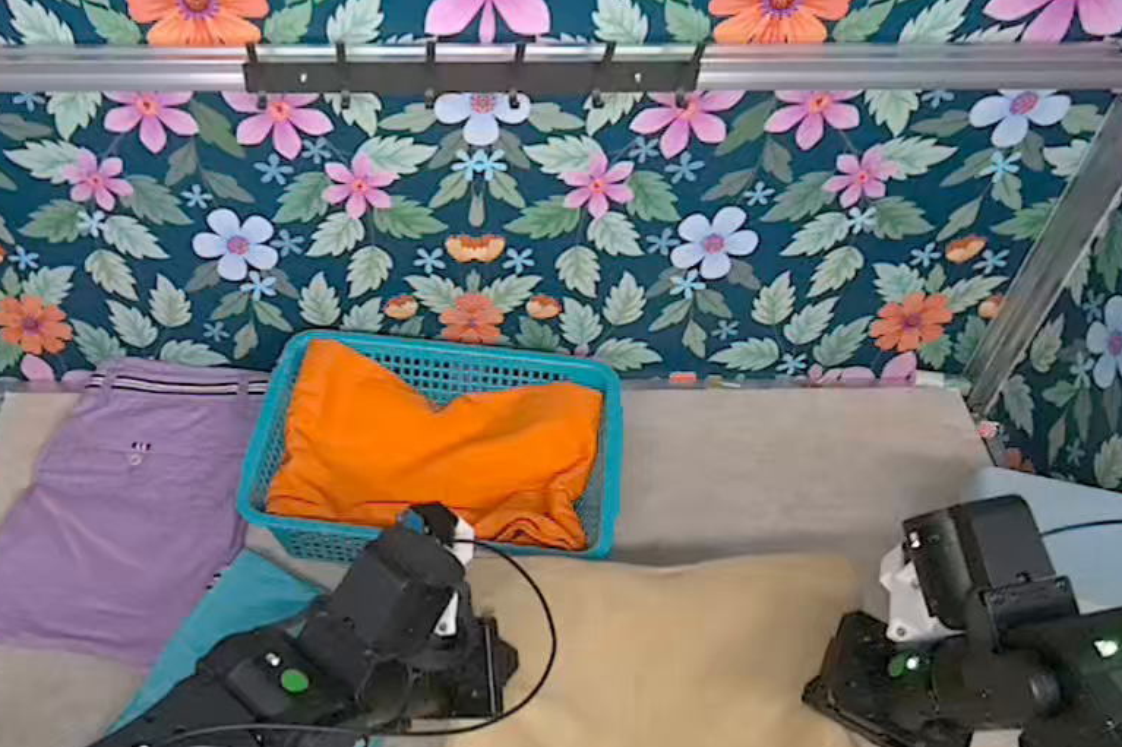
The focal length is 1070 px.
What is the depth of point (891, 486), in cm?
114.1
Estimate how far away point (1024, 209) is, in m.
1.09
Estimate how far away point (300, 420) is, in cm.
108.3
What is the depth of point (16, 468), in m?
1.16
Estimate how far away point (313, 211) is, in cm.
109.3
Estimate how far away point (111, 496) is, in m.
1.11
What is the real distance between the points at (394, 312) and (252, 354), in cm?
17.4
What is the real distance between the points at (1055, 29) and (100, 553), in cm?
100.7
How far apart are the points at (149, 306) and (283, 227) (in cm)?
18.6
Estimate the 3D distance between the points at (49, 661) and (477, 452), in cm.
47.1
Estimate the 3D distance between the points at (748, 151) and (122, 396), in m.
0.70
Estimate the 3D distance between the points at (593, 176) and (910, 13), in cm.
30.5
